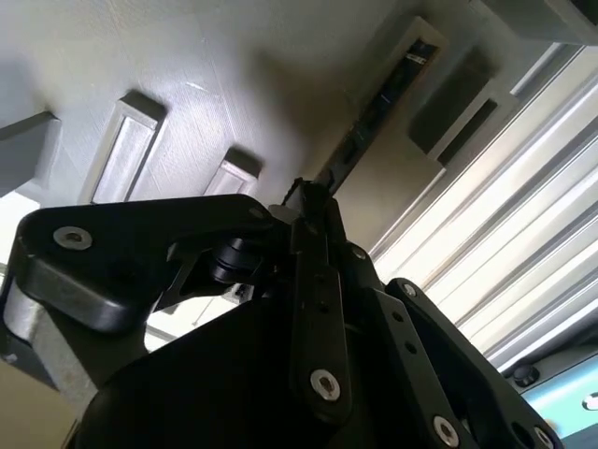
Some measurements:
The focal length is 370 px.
Prompt: Distance of the point at 109,86 from the lens (centimeters)? No need to be exact. Leave out the unit.
Response: 15

Prompt: Distance of the point at 584,43 from the lens (centimeters)? No need to be exact. Leave out the unit.
Response: 11

Prompt: Distance of the point at 415,157 from the lens (centimeters)? No need to be exact. Leave out the unit.
Response: 17

Prompt: Distance of the point at 516,407 from the lens (centimeters)? No need to be exact. Leave out the unit.
Response: 8

Prompt: Distance of the point at 86,159 from the lens (centimeters)? No need to be exact. Leave out the unit.
Response: 17

Prompt: Distance of the point at 190,152 from the lens (centimeters)? No need to be exact. Leave out the unit.
Response: 17

Prompt: Between the point at 487,38 and the point at 584,43, how far is it (centimeters)? No need to be exact. Leave out the unit.
Response: 4

Prompt: So how far away from us is the point at 487,38 in this picture (centimeters)? No need to be exact. Leave out the unit.
Response: 15

